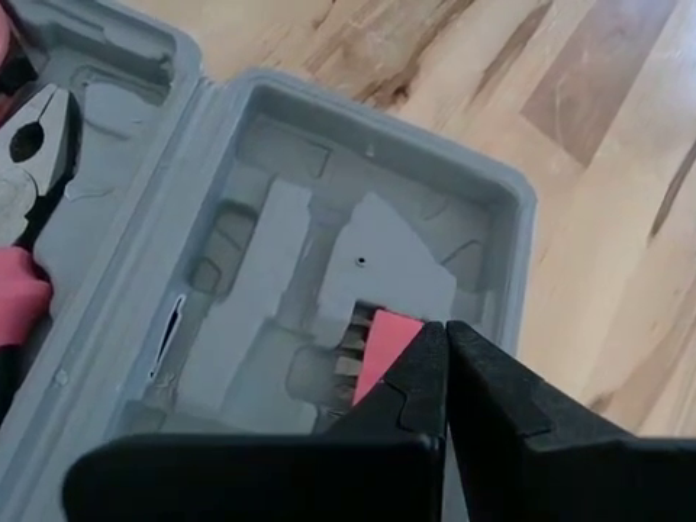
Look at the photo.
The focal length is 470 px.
(1) Which has more distance from the camera: point [96, 382] or point [538, 290]?
A: point [538, 290] B: point [96, 382]
Solution: A
(2) How far off is point [673, 261] from whoever took this picture?
A: 60.2cm B: 36.2cm C: 21.7cm D: 13.0cm
Solution: C
(3) Which one is deeper in the image, point [550, 192] or point [614, 64]?
A: point [550, 192] B: point [614, 64]
Solution: B
(4) Does the camera see point [267, 341] from a shorter distance than point [590, 170]?
A: Yes B: No
Solution: A
(5) How far apart, point to point, are point [538, 290] and point [550, 192]?
A: 10.6cm B: 4.9cm
Solution: B
